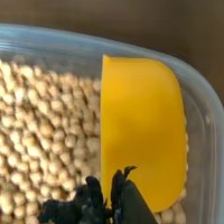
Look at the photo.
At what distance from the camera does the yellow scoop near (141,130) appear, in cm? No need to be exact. Looks like 12cm.
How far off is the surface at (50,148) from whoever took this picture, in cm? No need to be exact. Depth: 19cm.
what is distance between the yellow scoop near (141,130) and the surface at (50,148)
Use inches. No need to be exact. Just about 3in.
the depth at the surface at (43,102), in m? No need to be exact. 0.20m from the camera.
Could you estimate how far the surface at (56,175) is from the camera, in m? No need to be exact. The depth is 0.19m.
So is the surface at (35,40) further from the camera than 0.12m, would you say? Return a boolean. true
